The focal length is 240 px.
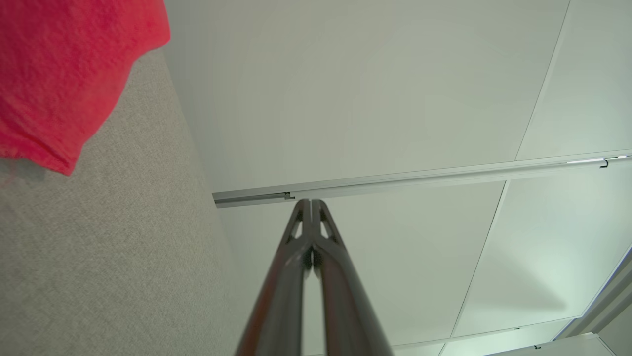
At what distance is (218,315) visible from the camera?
0.377 meters

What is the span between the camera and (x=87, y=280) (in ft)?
0.532

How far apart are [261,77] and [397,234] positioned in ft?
2.197

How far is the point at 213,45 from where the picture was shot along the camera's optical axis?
522 millimetres

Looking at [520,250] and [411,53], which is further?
[520,250]

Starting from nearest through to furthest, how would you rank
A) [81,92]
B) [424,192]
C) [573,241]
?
[81,92]
[424,192]
[573,241]

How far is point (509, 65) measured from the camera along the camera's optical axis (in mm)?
577

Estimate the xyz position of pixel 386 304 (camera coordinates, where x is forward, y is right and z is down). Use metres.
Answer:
(1.054, 0.318, 0.579)

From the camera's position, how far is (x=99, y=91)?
0.462 ft

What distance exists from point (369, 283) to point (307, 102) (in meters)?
0.757

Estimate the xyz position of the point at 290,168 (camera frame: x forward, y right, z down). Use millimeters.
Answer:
(695, -67, -9)

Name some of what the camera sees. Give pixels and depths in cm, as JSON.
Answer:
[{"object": "garment", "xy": [59, 74], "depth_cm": 12.0}]

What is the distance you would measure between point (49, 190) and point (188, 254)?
187 millimetres

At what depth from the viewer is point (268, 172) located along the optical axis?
69.6 cm

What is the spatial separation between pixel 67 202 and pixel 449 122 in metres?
0.738

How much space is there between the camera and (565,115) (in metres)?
0.651

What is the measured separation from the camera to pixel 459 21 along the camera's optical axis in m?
0.523

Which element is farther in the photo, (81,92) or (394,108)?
(394,108)
